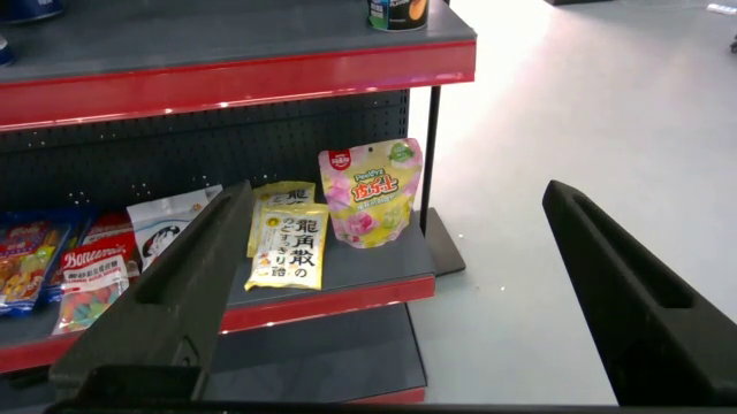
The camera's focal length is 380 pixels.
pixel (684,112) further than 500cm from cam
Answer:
No.
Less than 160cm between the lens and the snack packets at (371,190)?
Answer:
Yes.
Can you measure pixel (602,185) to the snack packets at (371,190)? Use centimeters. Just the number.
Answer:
142
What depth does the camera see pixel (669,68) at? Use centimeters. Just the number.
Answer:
229
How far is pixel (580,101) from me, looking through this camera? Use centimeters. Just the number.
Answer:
206
